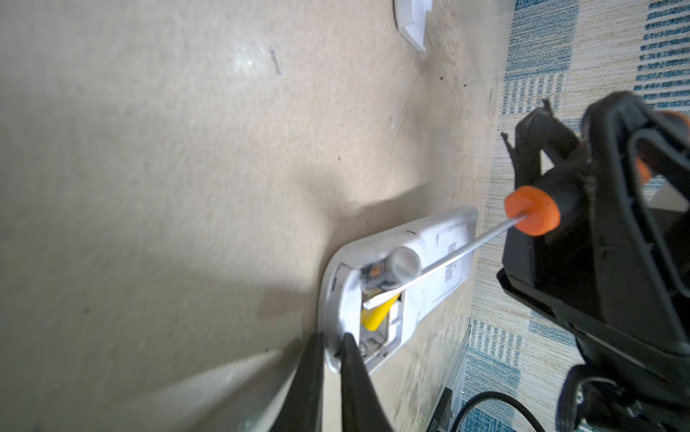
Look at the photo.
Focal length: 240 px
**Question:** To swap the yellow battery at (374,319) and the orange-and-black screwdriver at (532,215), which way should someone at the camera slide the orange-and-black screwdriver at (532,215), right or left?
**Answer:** left

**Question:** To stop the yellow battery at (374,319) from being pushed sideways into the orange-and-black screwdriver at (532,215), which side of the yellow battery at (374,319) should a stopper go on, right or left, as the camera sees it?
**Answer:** right

